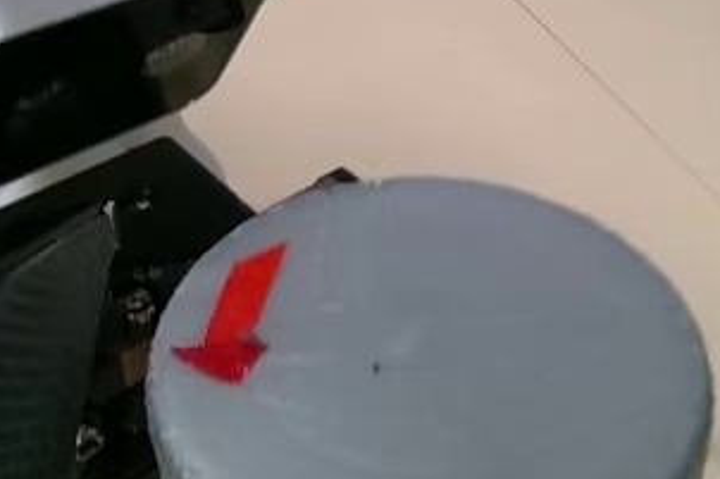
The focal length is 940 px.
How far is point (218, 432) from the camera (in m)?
0.08
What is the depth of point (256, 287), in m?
0.09
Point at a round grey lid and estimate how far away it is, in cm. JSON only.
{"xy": [447, 456], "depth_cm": 7.1}
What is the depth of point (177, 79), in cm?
12.3
